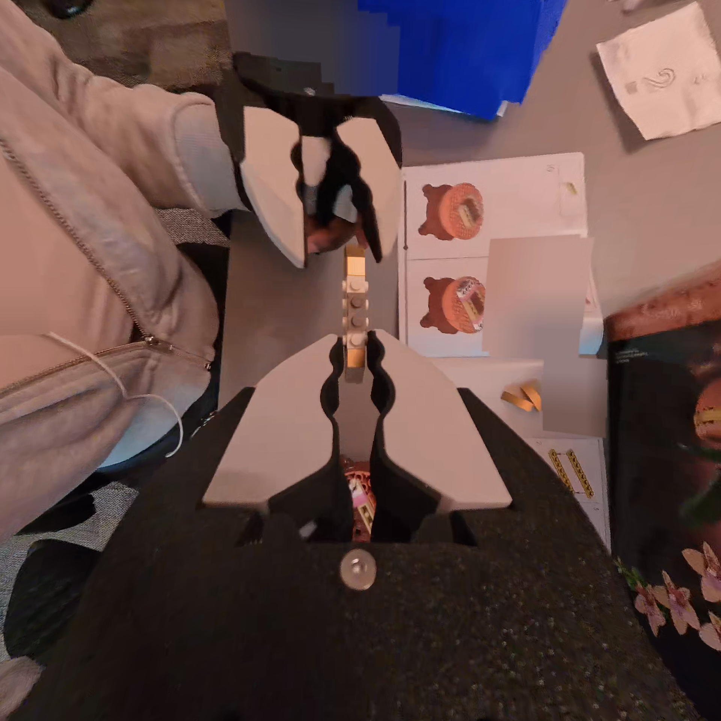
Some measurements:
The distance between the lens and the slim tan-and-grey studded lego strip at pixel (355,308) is 0.13 m.
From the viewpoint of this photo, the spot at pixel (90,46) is 1.22 m away.
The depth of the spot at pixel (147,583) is 0.05 m.
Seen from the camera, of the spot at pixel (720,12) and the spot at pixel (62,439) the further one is the spot at pixel (720,12).
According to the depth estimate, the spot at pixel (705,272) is 0.21 m from the camera.
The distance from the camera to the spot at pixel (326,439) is 0.08 m.
